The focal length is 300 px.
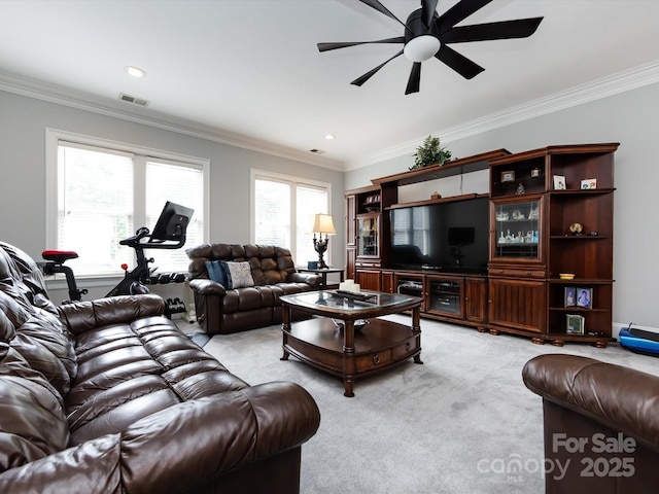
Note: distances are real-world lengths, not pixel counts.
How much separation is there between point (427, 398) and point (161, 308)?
2.18m

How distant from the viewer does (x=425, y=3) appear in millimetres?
1796

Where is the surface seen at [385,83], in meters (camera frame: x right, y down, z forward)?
(0.63, -1.82, 3.32)

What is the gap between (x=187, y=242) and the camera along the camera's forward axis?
178 inches

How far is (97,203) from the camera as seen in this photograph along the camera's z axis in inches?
149

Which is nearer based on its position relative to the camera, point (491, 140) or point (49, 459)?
point (49, 459)

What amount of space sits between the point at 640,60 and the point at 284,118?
396 centimetres

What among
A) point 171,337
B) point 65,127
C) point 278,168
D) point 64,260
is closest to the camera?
point 171,337

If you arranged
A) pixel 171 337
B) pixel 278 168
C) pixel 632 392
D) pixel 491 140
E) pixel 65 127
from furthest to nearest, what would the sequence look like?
pixel 278 168 > pixel 491 140 > pixel 65 127 > pixel 171 337 > pixel 632 392

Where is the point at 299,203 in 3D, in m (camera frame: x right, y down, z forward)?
(-0.60, -0.86, 5.88)

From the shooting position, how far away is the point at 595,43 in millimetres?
2693

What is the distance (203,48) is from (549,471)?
3711mm

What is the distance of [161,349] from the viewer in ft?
5.57

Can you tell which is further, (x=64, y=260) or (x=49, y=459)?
(x=64, y=260)

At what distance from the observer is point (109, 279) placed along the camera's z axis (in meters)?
3.83

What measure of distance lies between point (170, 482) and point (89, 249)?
4.16 m

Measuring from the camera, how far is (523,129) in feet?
13.0

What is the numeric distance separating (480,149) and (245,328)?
413 cm

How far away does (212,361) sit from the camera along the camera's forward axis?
158 centimetres

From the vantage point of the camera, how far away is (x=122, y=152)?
3936 mm

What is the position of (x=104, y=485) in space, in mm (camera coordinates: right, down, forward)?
(-415, 439, 550)

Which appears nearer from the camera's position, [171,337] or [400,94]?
[171,337]

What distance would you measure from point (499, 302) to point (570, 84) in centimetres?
262
